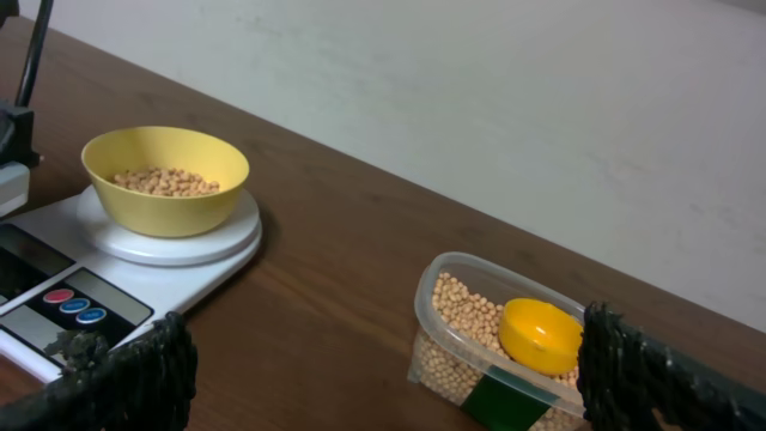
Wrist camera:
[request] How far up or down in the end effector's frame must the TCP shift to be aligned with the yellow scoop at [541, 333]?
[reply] Move 0.131 m down.
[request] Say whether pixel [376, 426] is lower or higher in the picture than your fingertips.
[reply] In the picture, pixel [376, 426] appears lower than the fingertips.
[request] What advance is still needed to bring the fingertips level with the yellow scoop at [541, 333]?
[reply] 0.156 m in the pointing direction.
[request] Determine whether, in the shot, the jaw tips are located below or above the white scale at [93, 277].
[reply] In the shot, the jaw tips are below the white scale at [93, 277].
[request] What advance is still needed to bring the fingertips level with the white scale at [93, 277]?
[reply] 0.159 m in the pointing direction.
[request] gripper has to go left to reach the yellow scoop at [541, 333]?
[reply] Nope.
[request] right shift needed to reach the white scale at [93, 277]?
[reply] Nope.
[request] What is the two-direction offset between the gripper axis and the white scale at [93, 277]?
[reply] Go 0.206 m left and 0.085 m down.
